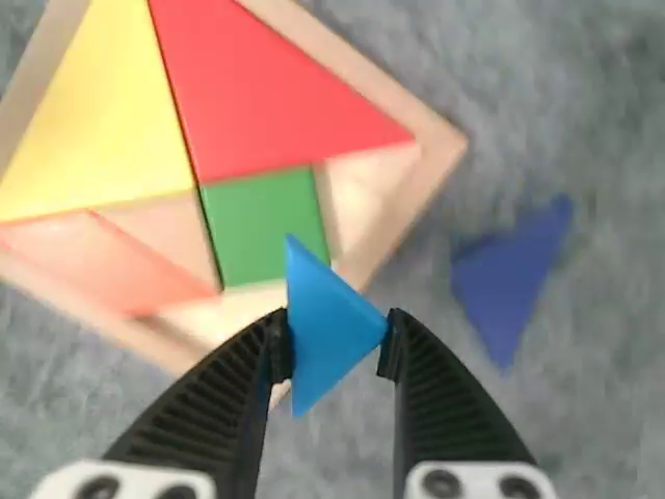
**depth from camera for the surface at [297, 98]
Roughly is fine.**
6 inches

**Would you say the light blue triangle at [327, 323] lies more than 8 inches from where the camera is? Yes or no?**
no

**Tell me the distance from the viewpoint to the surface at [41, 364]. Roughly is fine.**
7 inches

